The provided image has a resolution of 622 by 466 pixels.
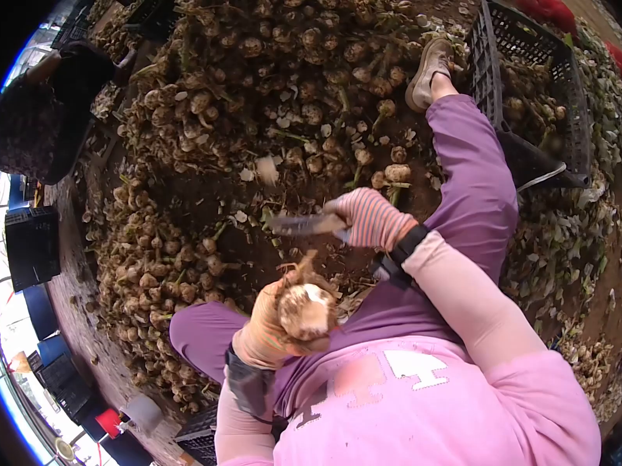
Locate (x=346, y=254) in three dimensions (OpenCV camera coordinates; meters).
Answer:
(0.091, 0.056, 0.606)

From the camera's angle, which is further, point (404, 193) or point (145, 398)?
point (145, 398)

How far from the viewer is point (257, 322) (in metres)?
0.220

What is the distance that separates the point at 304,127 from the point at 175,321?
546mm

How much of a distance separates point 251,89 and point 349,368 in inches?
23.64

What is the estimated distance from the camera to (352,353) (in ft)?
0.926

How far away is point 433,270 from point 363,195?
0.140 meters

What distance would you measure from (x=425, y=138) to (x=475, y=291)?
43.1cm

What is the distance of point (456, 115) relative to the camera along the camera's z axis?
34.5cm

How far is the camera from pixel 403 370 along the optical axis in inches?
7.93

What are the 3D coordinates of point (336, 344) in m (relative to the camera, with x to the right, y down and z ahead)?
(0.036, 0.166, 0.325)

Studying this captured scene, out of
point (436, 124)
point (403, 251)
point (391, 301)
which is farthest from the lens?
point (436, 124)

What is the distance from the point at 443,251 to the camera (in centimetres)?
27.6

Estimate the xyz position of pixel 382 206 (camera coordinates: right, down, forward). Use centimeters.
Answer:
(10.1, -3.8, 32.5)

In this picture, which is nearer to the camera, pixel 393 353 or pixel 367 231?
pixel 393 353

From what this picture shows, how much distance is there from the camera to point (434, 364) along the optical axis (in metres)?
0.195

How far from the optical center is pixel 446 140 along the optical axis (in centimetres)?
35.7

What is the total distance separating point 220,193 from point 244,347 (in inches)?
21.00

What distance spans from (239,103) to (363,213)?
40.9cm

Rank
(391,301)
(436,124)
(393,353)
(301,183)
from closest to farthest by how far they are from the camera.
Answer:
(393,353) → (391,301) → (436,124) → (301,183)

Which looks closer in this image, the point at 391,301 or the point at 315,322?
the point at 315,322

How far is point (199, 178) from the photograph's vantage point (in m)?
0.672

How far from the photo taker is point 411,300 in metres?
0.336
